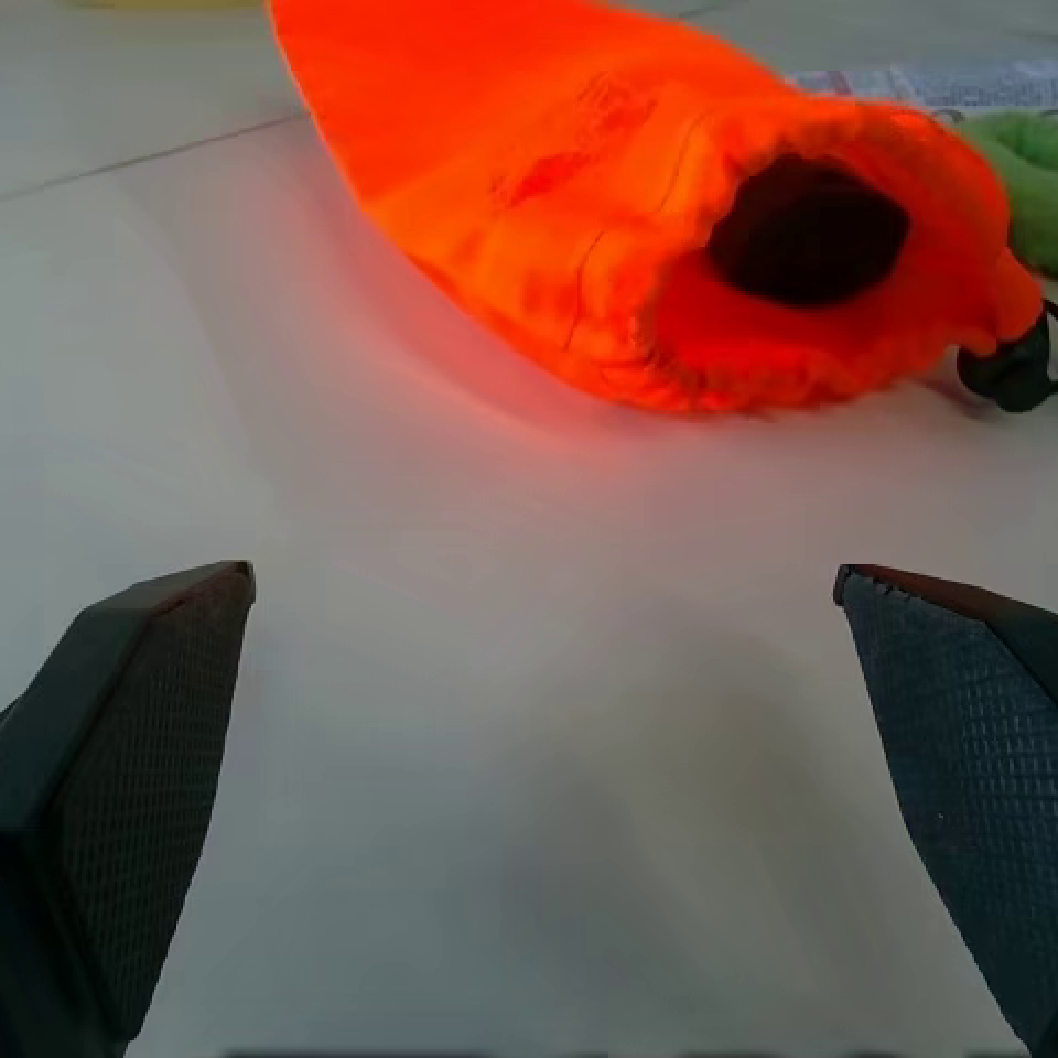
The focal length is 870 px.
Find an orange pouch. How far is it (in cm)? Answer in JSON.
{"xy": [646, 221], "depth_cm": 14.8}
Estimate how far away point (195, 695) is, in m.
0.084
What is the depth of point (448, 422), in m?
0.195
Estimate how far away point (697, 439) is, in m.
0.190
